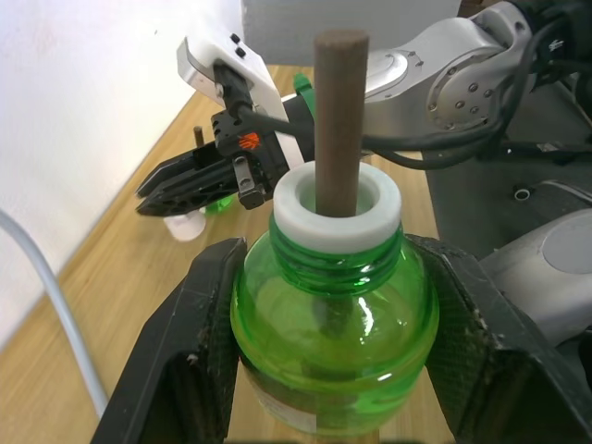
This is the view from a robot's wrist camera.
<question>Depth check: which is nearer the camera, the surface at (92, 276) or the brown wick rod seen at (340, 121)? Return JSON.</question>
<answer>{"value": "brown wick rod seen at (340, 121)"}</answer>
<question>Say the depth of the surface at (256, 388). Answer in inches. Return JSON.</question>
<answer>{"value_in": 3.0}</answer>
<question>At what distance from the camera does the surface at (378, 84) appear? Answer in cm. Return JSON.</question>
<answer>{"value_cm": 20.8}</answer>
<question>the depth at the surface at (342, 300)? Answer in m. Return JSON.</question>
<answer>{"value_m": 0.065}</answer>
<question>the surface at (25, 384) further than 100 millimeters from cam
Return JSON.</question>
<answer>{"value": true}</answer>
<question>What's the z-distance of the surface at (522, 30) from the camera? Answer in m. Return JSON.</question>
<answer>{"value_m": 0.194}</answer>
